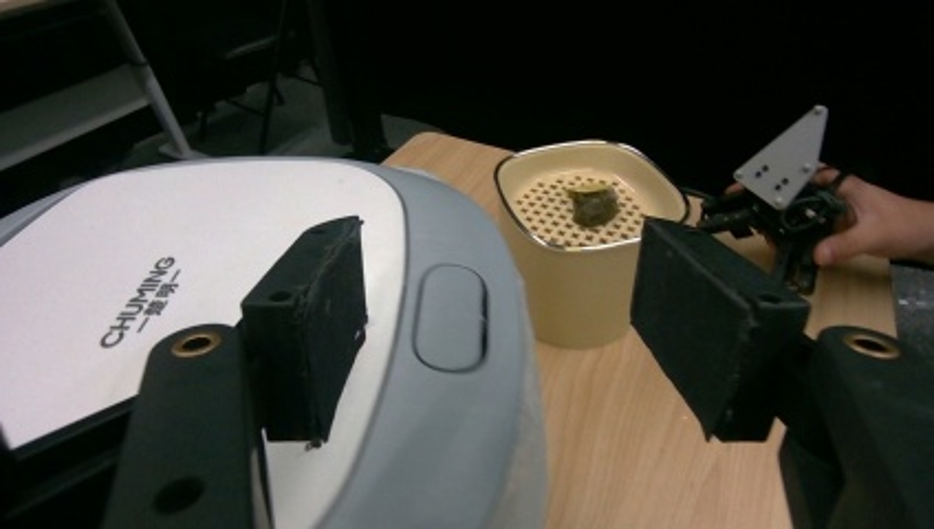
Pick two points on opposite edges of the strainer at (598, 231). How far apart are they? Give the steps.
Physical span: about 17.1 cm
Edge pixels: (570, 145), (629, 323)
Span in the image = sqrt((629 - 570)^2 + (323 - 145)^2) = 188 px
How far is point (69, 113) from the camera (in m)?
1.702
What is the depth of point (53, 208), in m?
0.183
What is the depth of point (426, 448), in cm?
11.4
